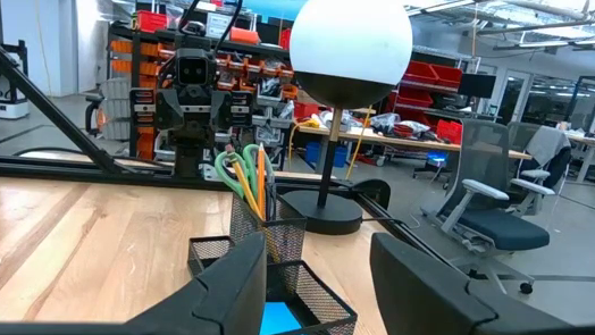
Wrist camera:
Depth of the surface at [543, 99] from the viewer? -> About 5.26 meters
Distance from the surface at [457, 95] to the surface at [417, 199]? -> About 1.12 meters
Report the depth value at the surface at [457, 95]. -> About 3.82 meters
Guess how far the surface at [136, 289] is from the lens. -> About 0.39 meters
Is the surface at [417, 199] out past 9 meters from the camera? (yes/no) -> No
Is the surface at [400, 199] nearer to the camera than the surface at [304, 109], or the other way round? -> The surface at [304, 109]
